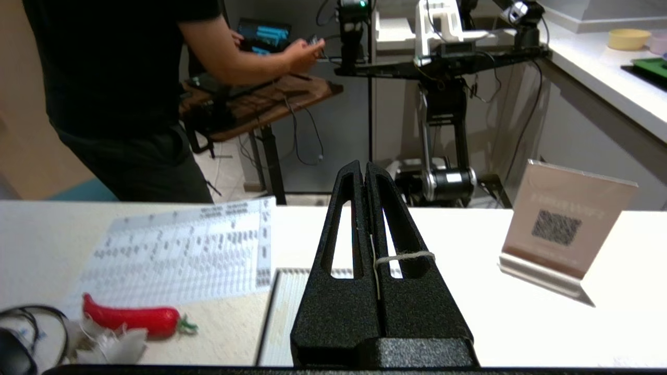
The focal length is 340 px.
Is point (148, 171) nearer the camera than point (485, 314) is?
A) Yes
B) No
B

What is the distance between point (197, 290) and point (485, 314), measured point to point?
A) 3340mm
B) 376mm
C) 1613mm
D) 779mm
B

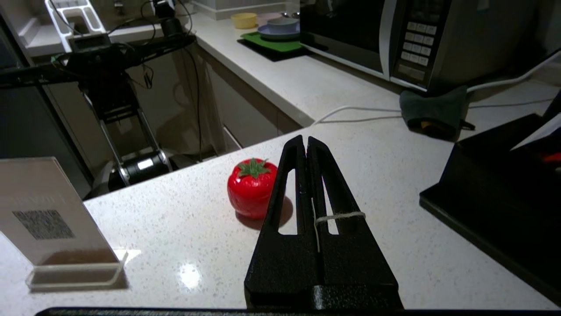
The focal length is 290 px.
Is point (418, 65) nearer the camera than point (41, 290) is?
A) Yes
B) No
B

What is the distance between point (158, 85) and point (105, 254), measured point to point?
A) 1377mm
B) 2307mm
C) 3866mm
A

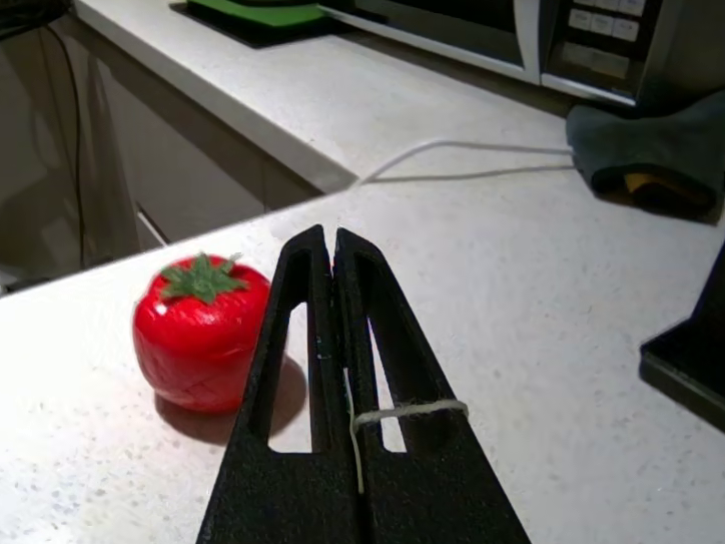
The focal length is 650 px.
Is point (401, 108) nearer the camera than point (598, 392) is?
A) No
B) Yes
A

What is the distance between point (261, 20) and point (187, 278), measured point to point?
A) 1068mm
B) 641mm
B

